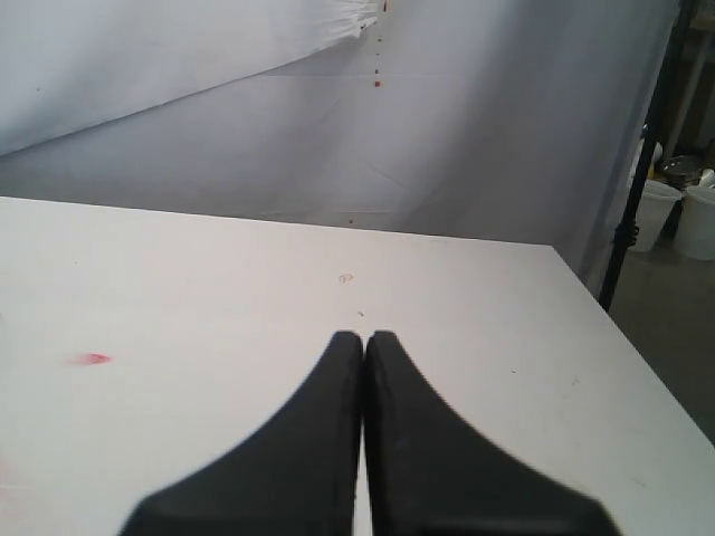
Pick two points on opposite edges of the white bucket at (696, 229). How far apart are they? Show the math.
Real span ≈ 33.5 cm
Edge pixels: (694, 187), (694, 258)
Span in pixels = 258 − 187 = 71 px
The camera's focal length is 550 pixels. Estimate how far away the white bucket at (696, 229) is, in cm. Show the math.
Depth = focal length × real span / span in pixels = 550 × 33.5 / 71 = 259.5 cm
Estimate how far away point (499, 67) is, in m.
0.91
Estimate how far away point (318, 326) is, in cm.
50.4
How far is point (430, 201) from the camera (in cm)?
100.3
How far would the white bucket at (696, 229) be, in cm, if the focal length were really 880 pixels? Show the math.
Depth = focal length × real span / span in pixels = 880 × 33.5 / 71 = 415.2 cm
